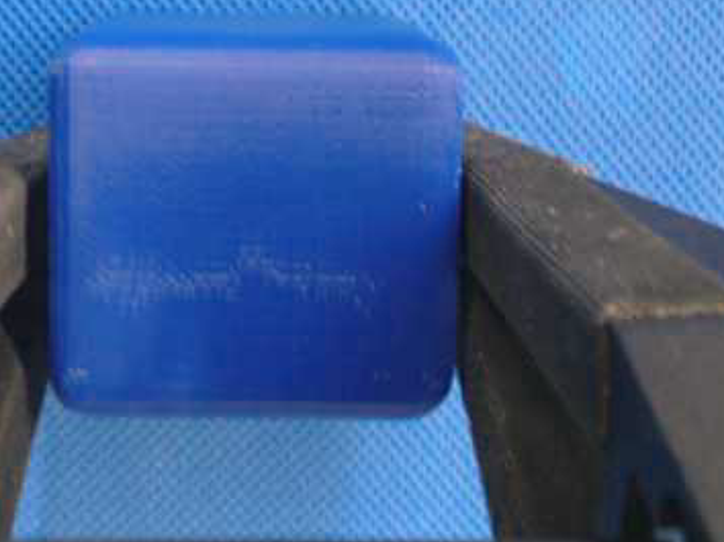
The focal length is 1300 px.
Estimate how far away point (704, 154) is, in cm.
17.3
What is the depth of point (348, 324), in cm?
13.1
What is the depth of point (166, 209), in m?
0.129
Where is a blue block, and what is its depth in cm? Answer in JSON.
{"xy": [256, 172], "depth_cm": 12.9}
